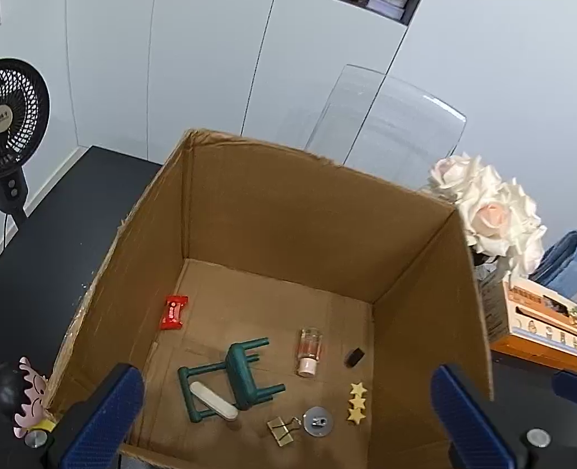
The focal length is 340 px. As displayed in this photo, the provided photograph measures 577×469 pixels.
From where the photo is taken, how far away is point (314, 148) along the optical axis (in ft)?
3.389

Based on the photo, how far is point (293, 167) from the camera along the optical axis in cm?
32.2

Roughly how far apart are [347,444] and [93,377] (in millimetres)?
289

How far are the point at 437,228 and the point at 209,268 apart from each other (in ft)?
0.951

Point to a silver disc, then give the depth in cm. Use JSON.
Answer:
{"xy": [319, 421], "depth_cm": 34.6}

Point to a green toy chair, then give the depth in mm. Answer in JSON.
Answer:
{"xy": [235, 386], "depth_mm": 330}

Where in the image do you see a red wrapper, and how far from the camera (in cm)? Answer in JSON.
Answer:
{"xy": [172, 313], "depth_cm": 37.8}

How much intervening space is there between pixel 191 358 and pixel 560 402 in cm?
68.2

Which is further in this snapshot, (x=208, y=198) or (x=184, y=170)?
(x=208, y=198)

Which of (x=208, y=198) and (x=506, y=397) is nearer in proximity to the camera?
(x=208, y=198)

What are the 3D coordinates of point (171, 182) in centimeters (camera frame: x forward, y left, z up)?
(31.2, 11.1, 5.1)

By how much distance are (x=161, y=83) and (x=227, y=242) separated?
102.8 centimetres

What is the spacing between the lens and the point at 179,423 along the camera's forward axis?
0.312 meters

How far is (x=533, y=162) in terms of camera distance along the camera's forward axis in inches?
42.70

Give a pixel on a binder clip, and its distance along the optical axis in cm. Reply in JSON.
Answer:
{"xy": [282, 429], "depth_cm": 33.1}

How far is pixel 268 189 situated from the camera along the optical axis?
345mm

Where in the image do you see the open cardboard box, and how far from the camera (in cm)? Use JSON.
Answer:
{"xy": [313, 210], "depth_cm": 35.9}

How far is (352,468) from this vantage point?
320 mm

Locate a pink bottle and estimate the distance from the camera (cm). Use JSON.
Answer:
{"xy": [309, 353], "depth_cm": 38.2}

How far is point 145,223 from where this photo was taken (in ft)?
0.886

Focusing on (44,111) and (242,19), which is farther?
(242,19)

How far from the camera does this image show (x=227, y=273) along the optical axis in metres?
0.448

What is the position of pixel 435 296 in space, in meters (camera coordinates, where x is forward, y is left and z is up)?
(0.322, -0.151, -0.061)
